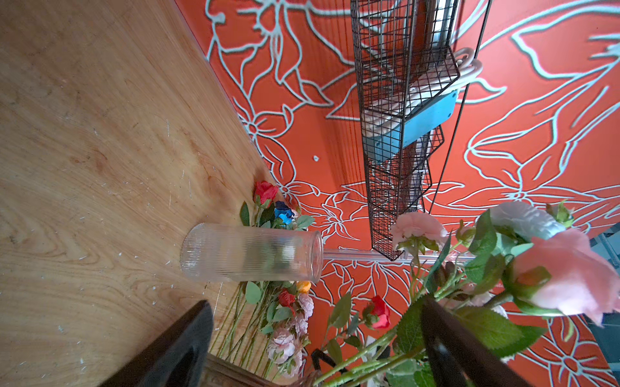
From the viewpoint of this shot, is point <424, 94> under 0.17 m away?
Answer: No
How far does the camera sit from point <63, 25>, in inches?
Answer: The camera is 8.2 in from point <63, 25>.
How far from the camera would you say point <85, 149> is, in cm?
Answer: Its depth is about 22.1 cm.
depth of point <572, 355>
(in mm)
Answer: Looks like 669 mm.
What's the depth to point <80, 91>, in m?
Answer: I'd estimate 0.219 m.
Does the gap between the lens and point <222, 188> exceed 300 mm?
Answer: Yes
